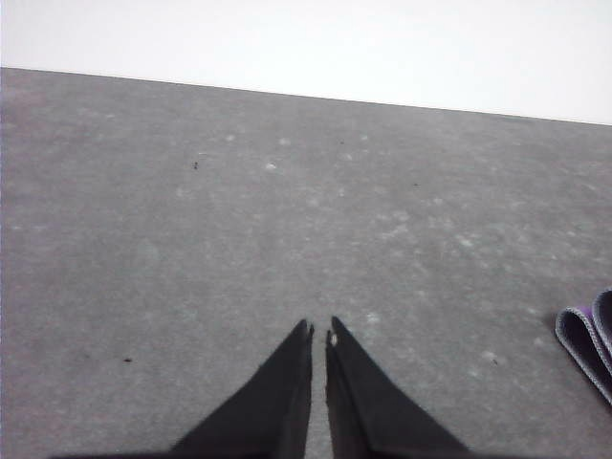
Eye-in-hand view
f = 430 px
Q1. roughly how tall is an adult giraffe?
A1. about 4.5 to 5.5 metres

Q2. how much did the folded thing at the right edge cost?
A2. can't tell from a photo

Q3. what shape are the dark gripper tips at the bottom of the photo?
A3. they're pointed, like two narrow triangles side by side.

Q4. camera to the cloth @ (588, 336) longer than camera to the spot at pixel (195, 94)? Yes or no?
A4. no

Q5. What is the direct line distance between the cloth @ (588, 336) and the spot at pixel (73, 234)?
A5. approx. 14.8 in

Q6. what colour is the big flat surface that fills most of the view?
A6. it's a dull grey with some darker and lighter specks.

Q7. Does the spot at pixel (73, 234) lie farther from the camera than the spot at pixel (409, 243)? Yes or no?
A7. no

Q8. distance from the spot at pixel (409, 243) to the spot at pixel (164, 197)?
A8. approx. 8.8 in

